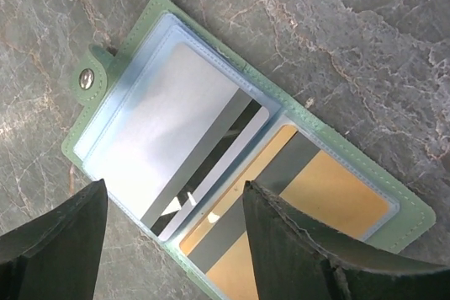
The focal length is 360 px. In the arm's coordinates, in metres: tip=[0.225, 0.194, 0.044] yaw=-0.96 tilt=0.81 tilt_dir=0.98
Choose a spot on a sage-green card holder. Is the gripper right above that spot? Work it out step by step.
Sage-green card holder: at (188, 128)
Spot straight below the gripper: (196, 173)
Gap right in the image: about -0.003 m
Gap up in the image: about 0.022 m
Image right, in the arm's axes = (cos(yaw), sin(yaw)) = (cos(-0.96), sin(-0.96)) = (0.574, -0.819)
Image up, in the arm's axes = (-sin(yaw), cos(yaw)) = (0.819, 0.574)
Move = gap right * image right + gap up * image up = -0.003 * (0.574, -0.819) + 0.022 * (0.819, 0.574) = (0.016, 0.015) m
New position = tip + move = (0.225, 0.194) + (0.016, 0.015) = (0.241, 0.209) m
Distance to move = sqrt(0.016^2 + 0.015^2) = 0.022 m
Lined up (within 0.02 m)? 0.022 >= 0.02, so no
